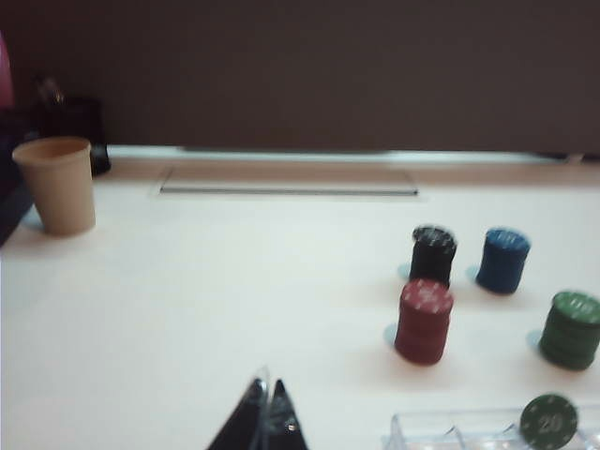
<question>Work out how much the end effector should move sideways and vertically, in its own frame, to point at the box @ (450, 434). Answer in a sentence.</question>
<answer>It's 0.103 m right and 0.180 m down in the gripper's frame.</answer>
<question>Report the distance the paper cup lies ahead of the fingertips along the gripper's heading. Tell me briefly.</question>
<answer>That'd be 0.351 m.</answer>
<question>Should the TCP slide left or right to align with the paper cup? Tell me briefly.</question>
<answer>Easy: left.</answer>
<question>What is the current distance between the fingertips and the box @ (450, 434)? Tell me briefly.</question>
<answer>Something like 0.239 m.</answer>
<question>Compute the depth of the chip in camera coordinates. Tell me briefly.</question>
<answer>Estimated at 0.271 m.</answer>
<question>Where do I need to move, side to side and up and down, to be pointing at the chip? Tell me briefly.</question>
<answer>That's 0.161 m right and 0.162 m down.</answer>
